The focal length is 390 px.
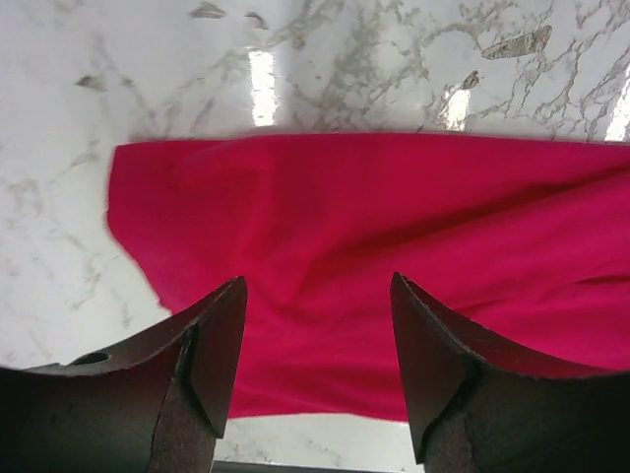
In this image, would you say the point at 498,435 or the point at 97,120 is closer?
the point at 498,435

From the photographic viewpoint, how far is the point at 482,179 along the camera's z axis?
0.579ft

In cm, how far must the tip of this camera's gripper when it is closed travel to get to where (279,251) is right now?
4.7

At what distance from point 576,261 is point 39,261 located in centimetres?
29.2

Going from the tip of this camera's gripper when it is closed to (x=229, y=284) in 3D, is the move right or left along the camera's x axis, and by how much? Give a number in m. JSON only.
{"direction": "left", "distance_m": 0.029}

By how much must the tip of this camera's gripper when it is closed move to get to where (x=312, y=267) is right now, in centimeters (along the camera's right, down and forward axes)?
(-0.3, -0.4, 4.9)

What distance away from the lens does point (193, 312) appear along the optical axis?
10.4 centimetres

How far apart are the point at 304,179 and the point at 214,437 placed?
11.2cm

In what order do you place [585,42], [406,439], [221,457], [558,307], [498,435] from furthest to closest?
[221,457] → [406,439] → [558,307] → [585,42] → [498,435]

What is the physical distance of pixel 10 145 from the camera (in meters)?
0.19

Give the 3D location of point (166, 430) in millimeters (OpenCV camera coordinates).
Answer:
(-30, 37, 74)

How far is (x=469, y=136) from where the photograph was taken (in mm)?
170

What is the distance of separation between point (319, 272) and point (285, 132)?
0.232ft

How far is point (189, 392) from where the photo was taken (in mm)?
86

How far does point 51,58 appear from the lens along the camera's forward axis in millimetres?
167

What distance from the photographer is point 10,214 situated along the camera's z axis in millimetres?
207

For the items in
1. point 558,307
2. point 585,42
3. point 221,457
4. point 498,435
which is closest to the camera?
point 498,435

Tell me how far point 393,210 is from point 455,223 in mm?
31

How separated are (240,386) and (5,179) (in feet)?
0.56

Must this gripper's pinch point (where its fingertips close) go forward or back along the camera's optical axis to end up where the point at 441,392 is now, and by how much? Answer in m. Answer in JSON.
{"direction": "back", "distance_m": 0.062}

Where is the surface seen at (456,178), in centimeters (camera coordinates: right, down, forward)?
(6.2, -2.7, 17.7)

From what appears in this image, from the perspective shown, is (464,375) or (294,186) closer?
(464,375)

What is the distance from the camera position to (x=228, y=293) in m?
0.12

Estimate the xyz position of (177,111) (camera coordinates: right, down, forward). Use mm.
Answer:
(-65, -58, 175)

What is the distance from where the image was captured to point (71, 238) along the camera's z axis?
0.21m

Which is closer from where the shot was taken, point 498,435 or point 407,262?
point 498,435

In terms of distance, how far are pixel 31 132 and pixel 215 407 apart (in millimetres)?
166
